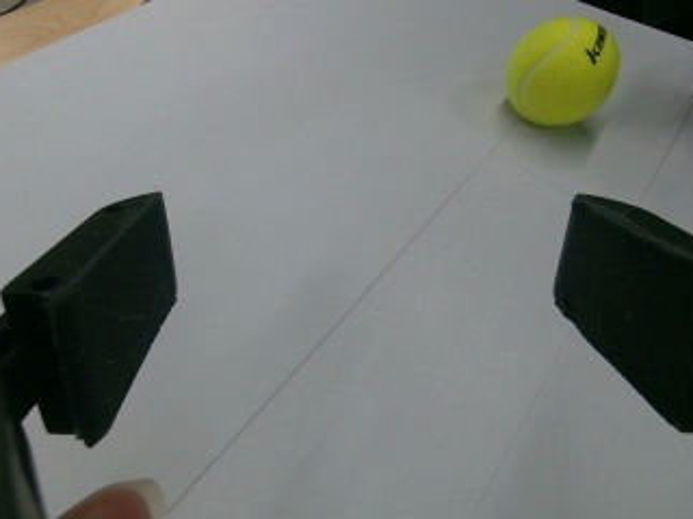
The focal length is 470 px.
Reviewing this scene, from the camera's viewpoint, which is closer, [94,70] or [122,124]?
[122,124]

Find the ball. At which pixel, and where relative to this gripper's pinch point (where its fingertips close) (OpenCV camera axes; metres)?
(561,70), offset (0.126, -0.108, 0.173)

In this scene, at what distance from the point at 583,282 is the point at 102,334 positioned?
0.289 feet

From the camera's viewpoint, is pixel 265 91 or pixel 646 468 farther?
pixel 265 91

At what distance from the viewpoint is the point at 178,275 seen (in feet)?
0.758

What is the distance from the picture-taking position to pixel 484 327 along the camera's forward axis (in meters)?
0.232

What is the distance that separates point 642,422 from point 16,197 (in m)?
0.333

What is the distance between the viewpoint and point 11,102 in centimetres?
29.5

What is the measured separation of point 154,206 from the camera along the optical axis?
90 mm

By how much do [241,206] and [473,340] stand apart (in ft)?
0.464

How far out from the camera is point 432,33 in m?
0.386

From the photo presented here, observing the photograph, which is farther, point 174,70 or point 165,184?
point 174,70

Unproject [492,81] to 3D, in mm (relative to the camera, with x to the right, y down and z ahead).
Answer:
(110, -134, 355)

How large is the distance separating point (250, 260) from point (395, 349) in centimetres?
8.5

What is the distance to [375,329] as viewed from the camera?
0.225m

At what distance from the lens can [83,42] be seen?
1.107 ft

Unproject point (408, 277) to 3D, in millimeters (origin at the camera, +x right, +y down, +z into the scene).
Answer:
(32, 9, 244)

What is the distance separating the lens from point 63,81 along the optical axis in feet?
1.018
